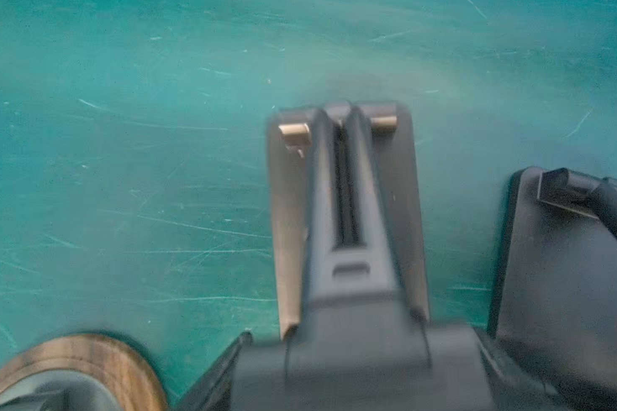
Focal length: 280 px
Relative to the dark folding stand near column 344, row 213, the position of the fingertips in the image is lower.
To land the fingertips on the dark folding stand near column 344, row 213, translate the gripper 0.003 meters to the left, 0.039 meters up and 0.022 meters forward.
